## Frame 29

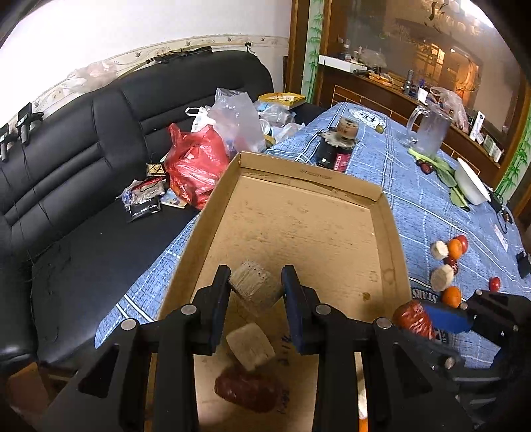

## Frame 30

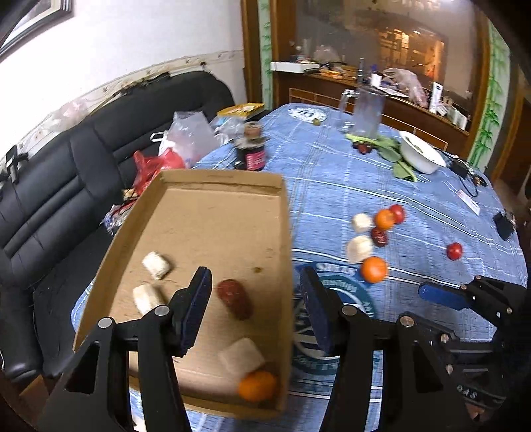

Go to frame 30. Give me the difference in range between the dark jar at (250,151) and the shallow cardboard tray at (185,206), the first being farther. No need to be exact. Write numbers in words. Five centimetres.
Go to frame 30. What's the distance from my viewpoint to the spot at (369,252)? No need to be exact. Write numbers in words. Twenty-two centimetres.
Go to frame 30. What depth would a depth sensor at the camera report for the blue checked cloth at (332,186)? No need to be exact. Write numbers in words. Thirty-three centimetres.
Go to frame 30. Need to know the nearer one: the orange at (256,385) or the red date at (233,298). The orange.
